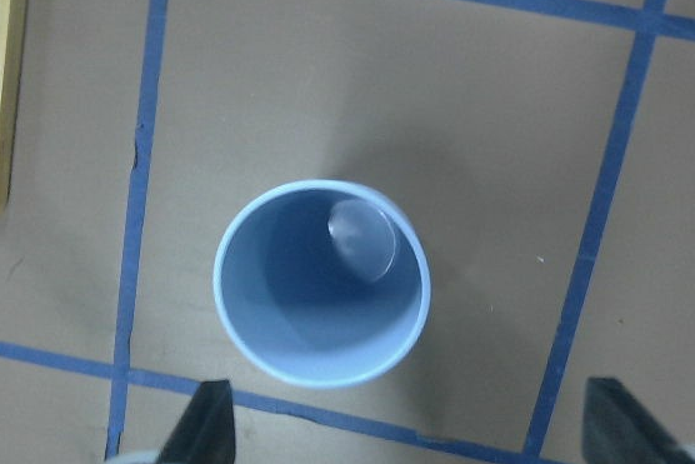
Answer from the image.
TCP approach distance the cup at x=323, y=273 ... 15 cm
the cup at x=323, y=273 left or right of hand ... left
